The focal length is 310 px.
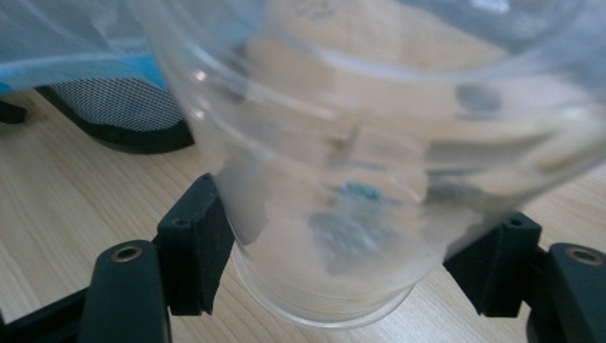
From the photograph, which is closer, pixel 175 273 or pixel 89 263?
pixel 175 273

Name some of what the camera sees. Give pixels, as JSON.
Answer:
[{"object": "clear cup", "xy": [343, 177]}]

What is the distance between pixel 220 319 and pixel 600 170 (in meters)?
0.366

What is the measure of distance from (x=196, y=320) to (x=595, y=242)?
328 mm

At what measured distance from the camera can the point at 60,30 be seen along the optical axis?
15.3 cm

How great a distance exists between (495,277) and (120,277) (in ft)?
0.264

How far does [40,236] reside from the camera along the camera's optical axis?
0.854 ft

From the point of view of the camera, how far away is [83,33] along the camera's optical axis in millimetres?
155

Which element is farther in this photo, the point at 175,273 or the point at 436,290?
the point at 436,290

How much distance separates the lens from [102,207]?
0.273m

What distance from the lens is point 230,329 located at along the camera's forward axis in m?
0.225

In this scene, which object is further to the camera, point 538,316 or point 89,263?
point 89,263

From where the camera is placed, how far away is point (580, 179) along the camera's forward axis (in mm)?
288

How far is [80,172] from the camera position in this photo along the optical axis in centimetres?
29.1

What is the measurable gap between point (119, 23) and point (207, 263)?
13.8 centimetres

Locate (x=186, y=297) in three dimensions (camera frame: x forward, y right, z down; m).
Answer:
(0.070, -0.026, 0.029)

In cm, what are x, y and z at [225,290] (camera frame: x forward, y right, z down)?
(23.8, -6.0, 9.2)

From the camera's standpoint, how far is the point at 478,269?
0.256 feet
